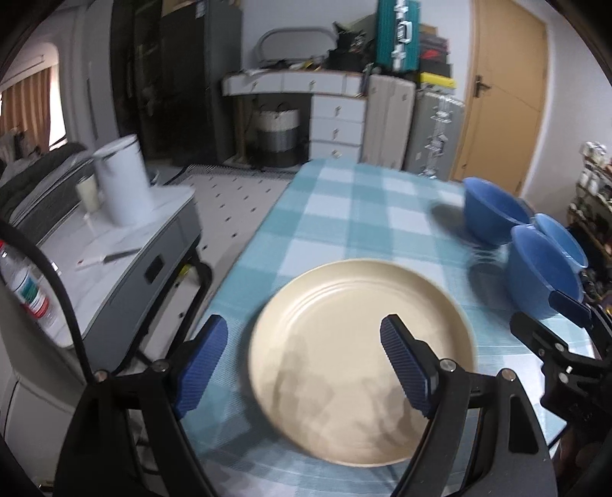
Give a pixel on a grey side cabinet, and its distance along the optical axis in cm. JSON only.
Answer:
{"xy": [126, 244], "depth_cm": 44.0}

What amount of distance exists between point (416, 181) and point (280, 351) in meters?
0.53

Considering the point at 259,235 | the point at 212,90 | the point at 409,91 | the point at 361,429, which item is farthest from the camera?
the point at 212,90

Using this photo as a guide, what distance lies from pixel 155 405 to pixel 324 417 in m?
0.15

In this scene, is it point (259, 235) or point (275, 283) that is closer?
point (275, 283)

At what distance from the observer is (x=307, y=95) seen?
1.42 m

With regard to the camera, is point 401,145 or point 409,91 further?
point 401,145

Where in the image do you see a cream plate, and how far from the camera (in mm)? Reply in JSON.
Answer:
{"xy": [356, 356], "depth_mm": 200}

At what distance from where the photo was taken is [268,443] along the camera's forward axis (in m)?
0.14

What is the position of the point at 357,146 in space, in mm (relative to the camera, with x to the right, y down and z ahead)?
(353, -706, 1410)

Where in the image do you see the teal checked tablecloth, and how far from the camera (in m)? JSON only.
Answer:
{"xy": [344, 213], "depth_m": 0.388}

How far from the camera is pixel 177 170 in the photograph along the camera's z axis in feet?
5.40

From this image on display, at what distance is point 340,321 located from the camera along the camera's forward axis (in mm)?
225

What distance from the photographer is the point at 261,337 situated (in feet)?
0.60

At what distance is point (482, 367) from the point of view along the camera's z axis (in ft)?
0.60

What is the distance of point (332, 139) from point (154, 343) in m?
1.48

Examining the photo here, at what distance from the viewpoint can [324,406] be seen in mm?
165

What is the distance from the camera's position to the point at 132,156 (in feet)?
1.39

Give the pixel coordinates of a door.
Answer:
(505, 87)

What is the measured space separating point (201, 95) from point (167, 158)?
2.349 feet

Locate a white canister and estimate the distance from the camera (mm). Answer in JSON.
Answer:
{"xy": [122, 179], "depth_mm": 426}

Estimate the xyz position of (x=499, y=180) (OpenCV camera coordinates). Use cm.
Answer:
(190.7, -71.5, 161.4)
